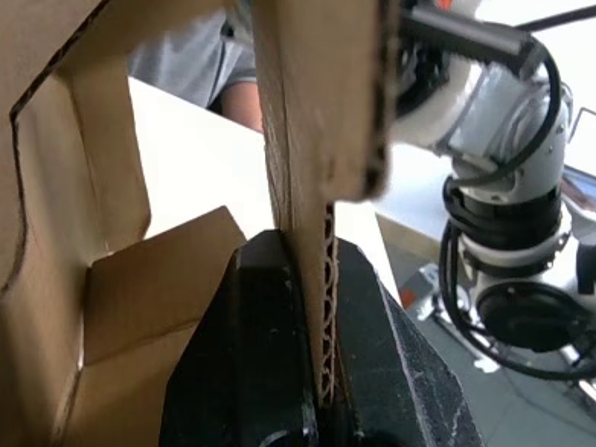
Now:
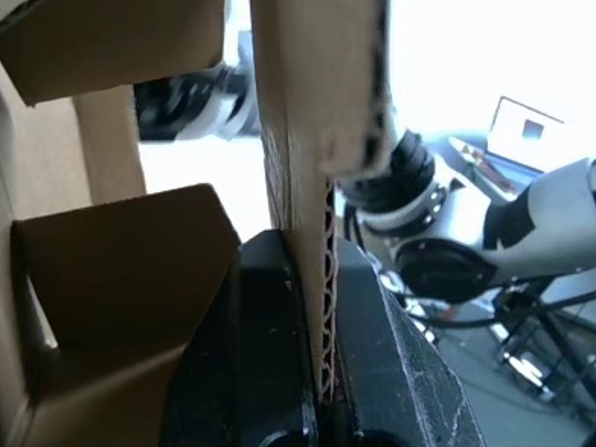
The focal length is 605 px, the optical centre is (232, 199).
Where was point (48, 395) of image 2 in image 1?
hidden
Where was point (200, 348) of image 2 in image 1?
on the gripper
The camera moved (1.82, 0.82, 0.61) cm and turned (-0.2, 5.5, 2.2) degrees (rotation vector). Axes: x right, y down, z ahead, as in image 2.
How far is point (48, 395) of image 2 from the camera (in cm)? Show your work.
Same point in image 1: hidden, so can't triangulate
Estimated depth: about 16.1 cm
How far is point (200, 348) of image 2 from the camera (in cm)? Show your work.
Same point in image 1: it moves with the camera, so can't triangulate
Estimated depth: about 7.0 cm
